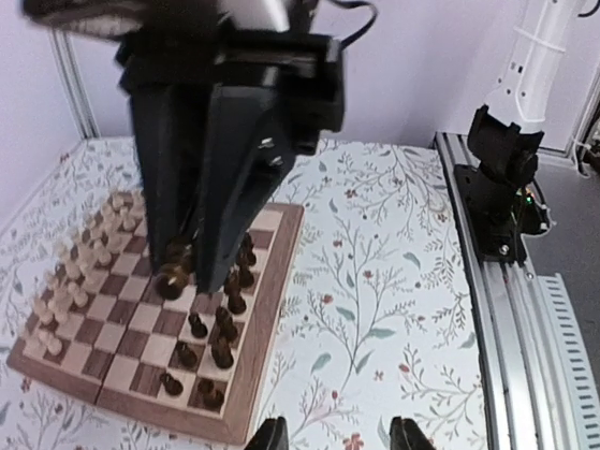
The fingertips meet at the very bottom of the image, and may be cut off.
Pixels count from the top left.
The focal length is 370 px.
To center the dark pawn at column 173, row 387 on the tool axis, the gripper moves 13.8 cm to the left and 13.2 cm down.
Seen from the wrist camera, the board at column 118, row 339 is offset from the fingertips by 21.2 cm to the left.
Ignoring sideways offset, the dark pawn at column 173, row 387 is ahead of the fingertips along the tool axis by 13.0 cm.
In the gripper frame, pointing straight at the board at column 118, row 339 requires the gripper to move down.
